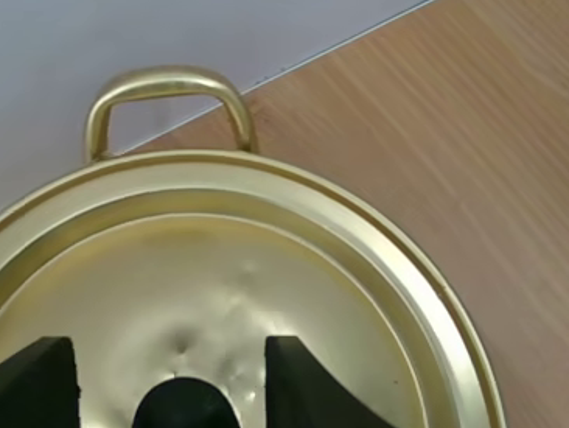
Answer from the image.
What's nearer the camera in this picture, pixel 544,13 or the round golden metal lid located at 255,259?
The round golden metal lid located at 255,259 is closest.
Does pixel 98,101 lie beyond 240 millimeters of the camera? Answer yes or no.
no
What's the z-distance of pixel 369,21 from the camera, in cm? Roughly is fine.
Its depth is about 31 centimeters.
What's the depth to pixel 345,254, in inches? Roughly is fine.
The depth is 7 inches.
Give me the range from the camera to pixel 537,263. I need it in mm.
Maybe 271 millimeters.
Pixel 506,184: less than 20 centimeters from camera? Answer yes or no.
no
